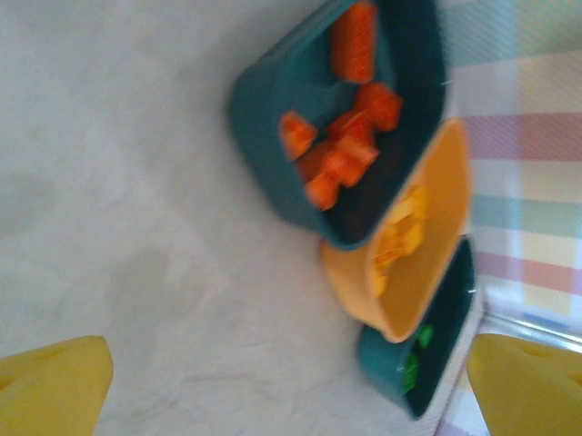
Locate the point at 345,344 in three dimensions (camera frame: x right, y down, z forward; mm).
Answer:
(71, 150, 425)

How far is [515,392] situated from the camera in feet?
0.248

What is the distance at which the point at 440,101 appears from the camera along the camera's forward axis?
0.372 metres

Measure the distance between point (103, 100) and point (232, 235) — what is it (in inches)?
5.03

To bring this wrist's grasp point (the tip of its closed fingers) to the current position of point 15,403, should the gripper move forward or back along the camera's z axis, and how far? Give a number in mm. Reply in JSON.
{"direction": "back", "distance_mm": 30}

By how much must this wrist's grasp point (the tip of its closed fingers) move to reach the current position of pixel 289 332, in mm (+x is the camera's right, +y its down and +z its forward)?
(3, 75, 253)

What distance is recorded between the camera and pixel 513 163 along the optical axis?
0.597 m

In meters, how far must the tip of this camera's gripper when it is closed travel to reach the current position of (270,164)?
0.160

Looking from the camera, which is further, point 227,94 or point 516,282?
point 516,282

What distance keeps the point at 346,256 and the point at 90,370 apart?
0.261 m

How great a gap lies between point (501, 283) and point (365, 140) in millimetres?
699

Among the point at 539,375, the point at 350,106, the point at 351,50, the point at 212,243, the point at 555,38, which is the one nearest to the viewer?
the point at 539,375

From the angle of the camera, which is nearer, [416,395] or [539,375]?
[539,375]

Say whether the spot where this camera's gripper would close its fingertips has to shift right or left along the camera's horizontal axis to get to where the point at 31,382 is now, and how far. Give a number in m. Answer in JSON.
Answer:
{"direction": "left", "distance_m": 0.049}

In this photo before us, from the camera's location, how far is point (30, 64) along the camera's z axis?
17.1 cm

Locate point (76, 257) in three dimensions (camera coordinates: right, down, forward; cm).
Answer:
(-11.7, 2.2, 19.9)

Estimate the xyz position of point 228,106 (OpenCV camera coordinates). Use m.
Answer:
(-0.041, -0.080, 0.255)

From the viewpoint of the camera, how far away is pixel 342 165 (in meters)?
0.308

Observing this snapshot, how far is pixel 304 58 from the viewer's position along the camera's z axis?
29.9 centimetres

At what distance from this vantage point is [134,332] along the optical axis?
0.231m

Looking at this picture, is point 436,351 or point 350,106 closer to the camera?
point 350,106

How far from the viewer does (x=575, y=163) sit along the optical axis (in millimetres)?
543

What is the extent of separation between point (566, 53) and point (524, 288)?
54.4 cm

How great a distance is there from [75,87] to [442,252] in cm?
42.3

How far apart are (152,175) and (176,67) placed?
70 mm

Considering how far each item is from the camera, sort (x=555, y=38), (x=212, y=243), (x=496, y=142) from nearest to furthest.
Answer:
(x=212, y=243), (x=555, y=38), (x=496, y=142)

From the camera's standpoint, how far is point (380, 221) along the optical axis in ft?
0.999
